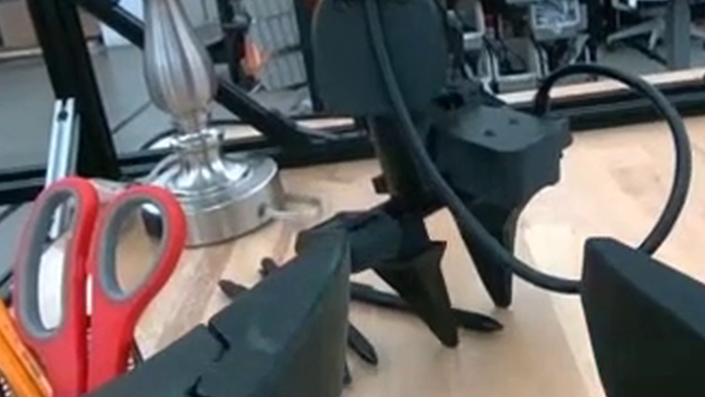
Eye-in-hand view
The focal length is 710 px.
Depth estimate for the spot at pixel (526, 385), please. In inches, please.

Approximately 14.7 inches.

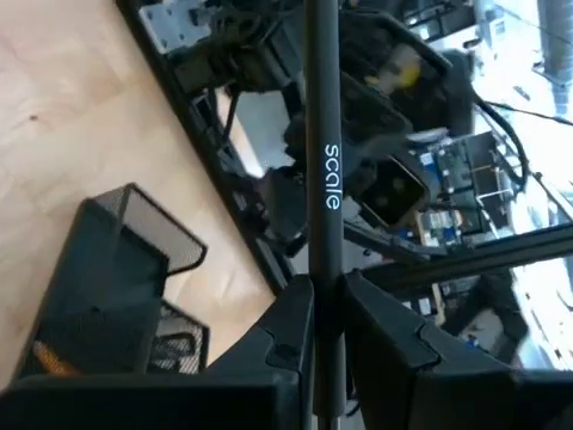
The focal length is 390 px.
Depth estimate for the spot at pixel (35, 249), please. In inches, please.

Approximately 10.2 inches.

